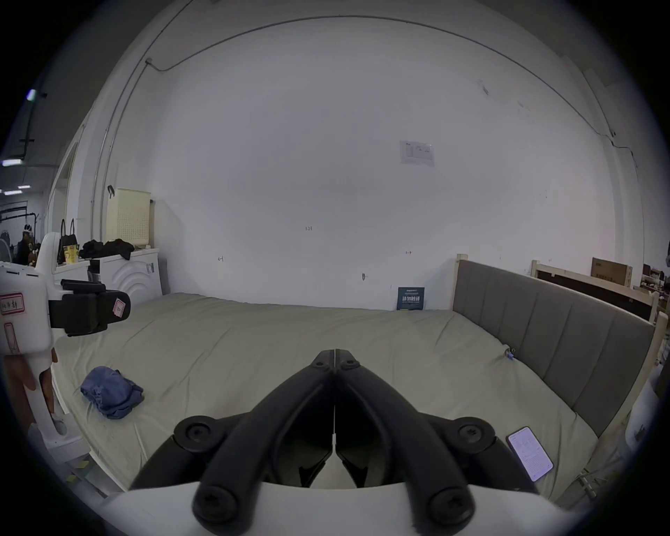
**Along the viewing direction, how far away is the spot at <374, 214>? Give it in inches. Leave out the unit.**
44.5

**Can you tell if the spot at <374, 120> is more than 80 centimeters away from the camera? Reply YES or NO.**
YES

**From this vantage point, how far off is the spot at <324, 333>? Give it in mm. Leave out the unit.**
818

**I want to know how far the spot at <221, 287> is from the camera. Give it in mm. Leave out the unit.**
1269

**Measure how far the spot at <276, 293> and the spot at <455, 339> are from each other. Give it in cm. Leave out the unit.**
104.6

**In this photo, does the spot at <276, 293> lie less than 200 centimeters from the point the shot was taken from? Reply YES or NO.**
YES

